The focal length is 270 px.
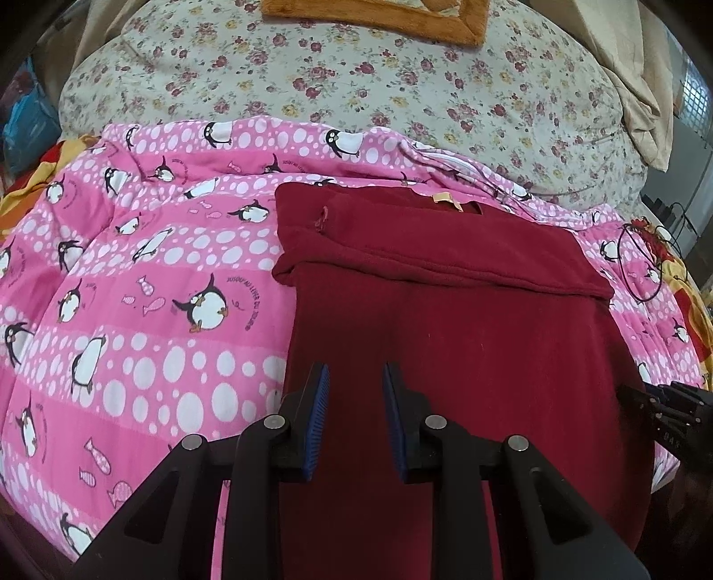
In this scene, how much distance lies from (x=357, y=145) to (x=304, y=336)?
0.945ft

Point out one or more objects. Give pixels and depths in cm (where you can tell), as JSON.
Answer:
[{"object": "dark red fleece garment", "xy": [445, 335], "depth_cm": 18.7}, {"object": "yellow label", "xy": [443, 197], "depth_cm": 34.6}, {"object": "orange-edged cushion", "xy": [379, 17]}, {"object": "pink penguin blanket", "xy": [133, 290], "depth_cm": 17.2}, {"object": "floral quilt", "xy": [356, 80], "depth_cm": 33.6}]

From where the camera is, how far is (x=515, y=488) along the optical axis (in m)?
0.048

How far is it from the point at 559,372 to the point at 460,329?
9.9 cm

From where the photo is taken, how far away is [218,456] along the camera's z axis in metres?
0.065

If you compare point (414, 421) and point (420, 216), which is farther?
point (420, 216)

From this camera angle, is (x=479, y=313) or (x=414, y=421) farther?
(x=479, y=313)

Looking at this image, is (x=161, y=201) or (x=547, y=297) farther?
(x=161, y=201)

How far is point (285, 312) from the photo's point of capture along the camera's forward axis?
0.186m

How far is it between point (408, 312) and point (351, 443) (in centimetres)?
9.8

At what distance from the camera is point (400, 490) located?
0.110 meters

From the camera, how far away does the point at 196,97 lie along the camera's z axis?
1.015 feet

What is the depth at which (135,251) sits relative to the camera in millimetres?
222

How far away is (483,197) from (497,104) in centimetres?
20.8

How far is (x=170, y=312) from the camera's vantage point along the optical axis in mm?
171

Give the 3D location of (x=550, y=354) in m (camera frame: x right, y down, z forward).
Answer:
(0.161, 0.046, 0.184)

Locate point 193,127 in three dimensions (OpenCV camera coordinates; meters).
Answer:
(-0.252, -0.265, 0.306)

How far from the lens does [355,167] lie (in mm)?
348
